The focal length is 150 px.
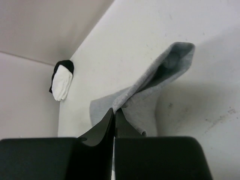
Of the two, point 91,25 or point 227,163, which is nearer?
point 227,163

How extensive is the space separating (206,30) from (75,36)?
2.076ft

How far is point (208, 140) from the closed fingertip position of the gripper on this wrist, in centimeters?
16.3

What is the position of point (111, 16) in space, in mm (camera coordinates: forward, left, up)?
(526, 34, 269)

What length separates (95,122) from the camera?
0.488m

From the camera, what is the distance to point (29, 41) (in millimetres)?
750

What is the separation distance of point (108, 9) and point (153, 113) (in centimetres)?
44.9

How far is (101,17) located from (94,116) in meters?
0.395

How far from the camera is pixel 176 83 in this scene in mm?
276

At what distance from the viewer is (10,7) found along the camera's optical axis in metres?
0.560

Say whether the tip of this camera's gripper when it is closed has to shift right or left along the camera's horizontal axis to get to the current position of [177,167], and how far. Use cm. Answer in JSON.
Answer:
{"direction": "right", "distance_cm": 1.6}

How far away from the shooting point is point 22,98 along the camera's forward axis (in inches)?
32.16

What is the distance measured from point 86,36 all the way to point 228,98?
2.072ft

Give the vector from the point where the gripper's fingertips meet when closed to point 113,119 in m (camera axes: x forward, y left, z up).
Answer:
(-0.036, 0.001, -0.002)

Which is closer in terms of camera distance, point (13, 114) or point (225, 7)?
point (225, 7)

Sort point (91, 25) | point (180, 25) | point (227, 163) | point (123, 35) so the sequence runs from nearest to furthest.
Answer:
1. point (227, 163)
2. point (180, 25)
3. point (123, 35)
4. point (91, 25)

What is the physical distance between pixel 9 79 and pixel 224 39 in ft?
3.176

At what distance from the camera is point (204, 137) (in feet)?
0.735

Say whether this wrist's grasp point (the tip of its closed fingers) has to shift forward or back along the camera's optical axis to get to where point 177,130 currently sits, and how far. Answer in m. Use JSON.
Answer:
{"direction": "forward", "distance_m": 0.111}

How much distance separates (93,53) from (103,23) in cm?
11.9

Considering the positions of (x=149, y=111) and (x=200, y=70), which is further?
(x=149, y=111)

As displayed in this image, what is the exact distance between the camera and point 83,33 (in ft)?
2.355

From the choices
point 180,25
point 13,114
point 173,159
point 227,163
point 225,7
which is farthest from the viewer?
point 13,114

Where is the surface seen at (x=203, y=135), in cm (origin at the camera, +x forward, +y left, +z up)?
(22.5, -12.8, -6.9)

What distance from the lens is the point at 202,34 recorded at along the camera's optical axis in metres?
0.251

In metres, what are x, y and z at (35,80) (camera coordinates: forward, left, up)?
(0.889, 0.518, 0.064)

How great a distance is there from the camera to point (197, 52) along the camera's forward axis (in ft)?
0.832
